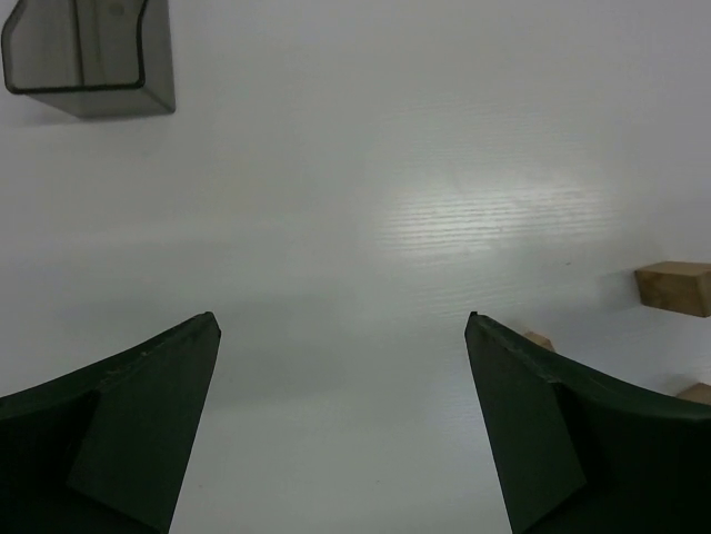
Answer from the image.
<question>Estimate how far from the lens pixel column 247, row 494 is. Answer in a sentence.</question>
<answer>Its depth is about 33.6 centimetres.</answer>
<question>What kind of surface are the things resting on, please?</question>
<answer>They are on a smooth, pale, slightly glossy flat surface.</answer>
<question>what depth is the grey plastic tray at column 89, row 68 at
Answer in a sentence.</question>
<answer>The camera is 29.4 centimetres from the grey plastic tray at column 89, row 68.</answer>
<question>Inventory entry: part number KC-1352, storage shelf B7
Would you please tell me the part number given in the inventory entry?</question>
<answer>KC-1352</answer>
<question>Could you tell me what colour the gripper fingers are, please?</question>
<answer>Black or very dark grey</answer>
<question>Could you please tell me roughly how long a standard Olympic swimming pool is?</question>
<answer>A standard Olympic swimming pool is 50 metres long.</answer>
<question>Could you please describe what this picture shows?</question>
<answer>Two dark gripper fingers reach over a pale, shiny surface with a translucent grey plastic container at the upper left and a few small wooden blocks at the right.</answer>
